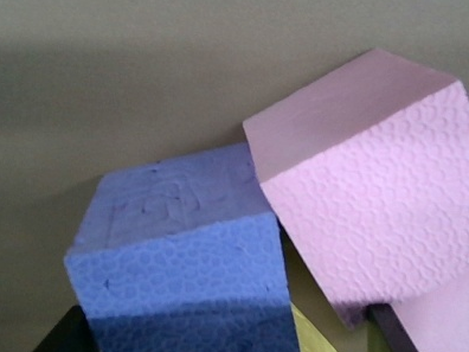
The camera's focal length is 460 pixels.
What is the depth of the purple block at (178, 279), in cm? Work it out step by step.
Physical span ≈ 5.7 cm
Opposite edges: (81, 304), (282, 254)
Span in the image = √((282 - 81)² + (304 - 254)²) = 207 px
Distance = focal length × physical span / span in the image = 460 × 5.7 / 207 = 12.7 cm
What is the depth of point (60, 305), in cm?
19.3
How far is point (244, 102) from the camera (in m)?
0.174
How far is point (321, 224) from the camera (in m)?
0.126
